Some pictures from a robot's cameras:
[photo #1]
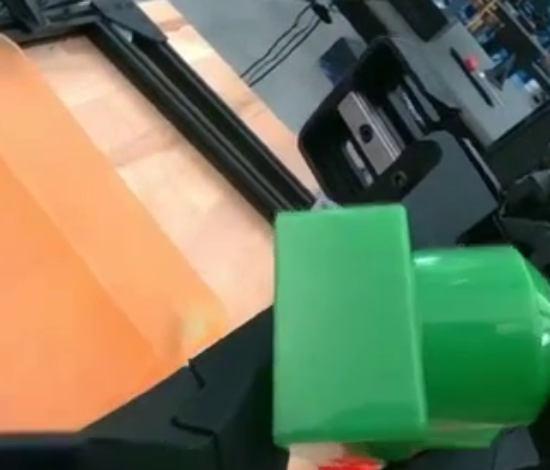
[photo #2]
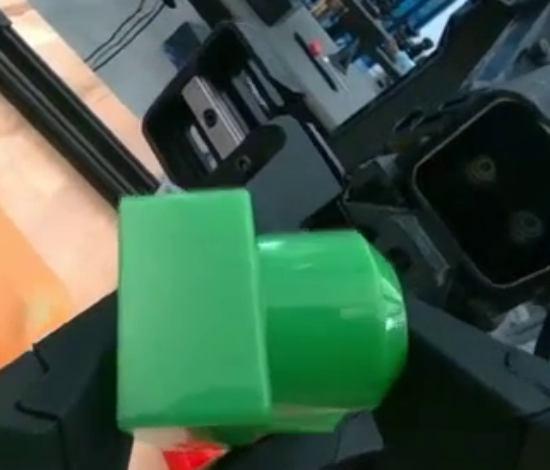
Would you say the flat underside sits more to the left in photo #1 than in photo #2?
No
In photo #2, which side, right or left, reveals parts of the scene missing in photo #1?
Right
